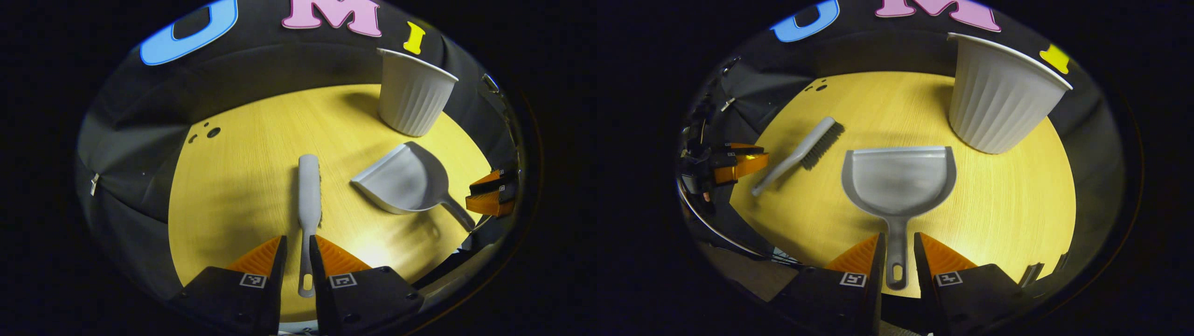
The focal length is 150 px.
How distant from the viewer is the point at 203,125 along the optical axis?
0.400m

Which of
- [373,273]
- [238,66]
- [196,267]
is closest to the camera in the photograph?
[373,273]

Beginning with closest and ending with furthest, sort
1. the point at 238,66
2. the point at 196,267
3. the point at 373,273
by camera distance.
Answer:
1. the point at 373,273
2. the point at 196,267
3. the point at 238,66

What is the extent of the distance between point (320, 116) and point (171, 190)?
46.2 cm

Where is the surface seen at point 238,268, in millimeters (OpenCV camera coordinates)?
(-43, 80, 82)

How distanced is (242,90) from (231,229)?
41.5cm

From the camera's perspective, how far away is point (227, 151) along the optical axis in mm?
321

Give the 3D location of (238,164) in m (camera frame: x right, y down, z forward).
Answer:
(-0.128, -0.017, 0.299)

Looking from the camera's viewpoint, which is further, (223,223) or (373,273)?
(223,223)

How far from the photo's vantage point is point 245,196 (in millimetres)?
258

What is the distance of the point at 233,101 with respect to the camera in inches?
15.51

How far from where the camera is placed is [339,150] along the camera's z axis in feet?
0.979

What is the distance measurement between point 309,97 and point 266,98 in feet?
0.473

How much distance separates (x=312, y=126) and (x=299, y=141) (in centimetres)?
6.2

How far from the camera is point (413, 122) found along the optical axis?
272mm

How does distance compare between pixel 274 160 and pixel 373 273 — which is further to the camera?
pixel 274 160

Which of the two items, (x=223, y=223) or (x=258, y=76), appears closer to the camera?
(x=223, y=223)

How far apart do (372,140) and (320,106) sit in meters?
0.193

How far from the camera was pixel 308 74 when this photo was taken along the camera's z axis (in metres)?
0.372

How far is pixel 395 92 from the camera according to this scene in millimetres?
249

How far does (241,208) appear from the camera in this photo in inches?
9.67

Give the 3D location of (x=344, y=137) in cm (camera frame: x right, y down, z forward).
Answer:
(10.7, -9.0, 32.0)

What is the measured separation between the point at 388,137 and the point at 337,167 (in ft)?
0.570
